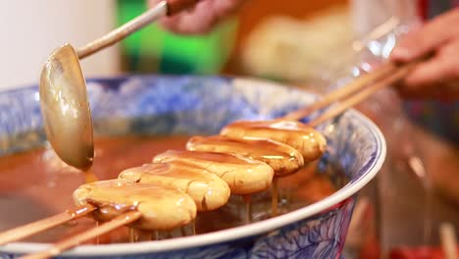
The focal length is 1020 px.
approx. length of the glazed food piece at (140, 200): 7.0 cm
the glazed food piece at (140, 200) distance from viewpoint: 57.6 cm
